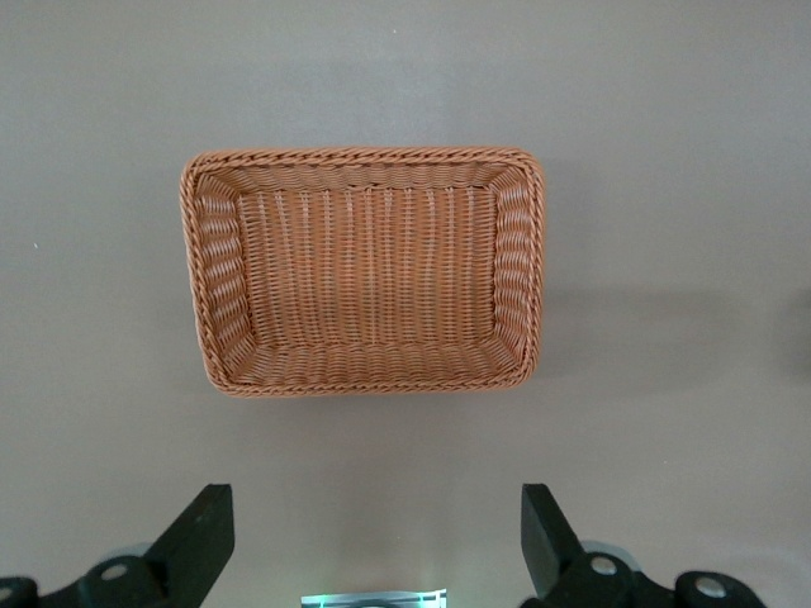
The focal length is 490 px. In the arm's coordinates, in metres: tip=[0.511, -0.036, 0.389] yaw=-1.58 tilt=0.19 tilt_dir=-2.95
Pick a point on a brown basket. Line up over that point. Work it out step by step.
Brown basket: pixel (209, 279)
Spot straight below the gripper: (385, 269)
Error right in the image: about -0.170 m
Error up in the image: about 0.006 m (measured in the arm's xy plane; from this camera angle, the point appears below the landing spot)
Image right, in the arm's axes = (cos(yaw), sin(yaw)) = (cos(-1.58), sin(-1.58)) = (-0.009, -1.000)
Image up, in the arm's axes = (-sin(yaw), cos(yaw)) = (1.000, -0.009)
Move = error right * image right + error up * image up = -0.170 * (-0.009, -1.000) + 0.006 * (1.000, -0.009) = (0.008, 0.170) m
Goal = tip + move = (0.511, -0.036) + (0.008, 0.170) = (0.519, 0.134) m
Distance to move = sqrt(0.008^2 + 0.170^2) = 0.170 m
Lined up before the move (within 0.02 m)? 0.170 >= 0.02, so no
